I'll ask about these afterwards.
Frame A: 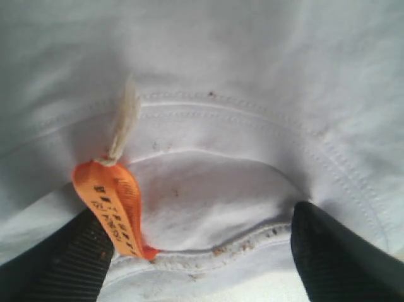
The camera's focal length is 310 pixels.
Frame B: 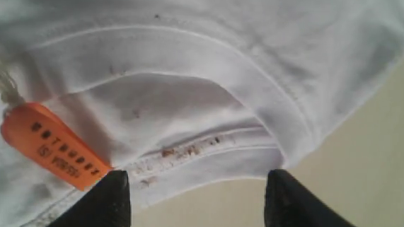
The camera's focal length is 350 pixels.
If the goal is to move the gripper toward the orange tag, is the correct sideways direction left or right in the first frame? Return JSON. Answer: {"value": "left"}
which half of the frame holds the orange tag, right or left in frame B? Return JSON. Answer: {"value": "left"}
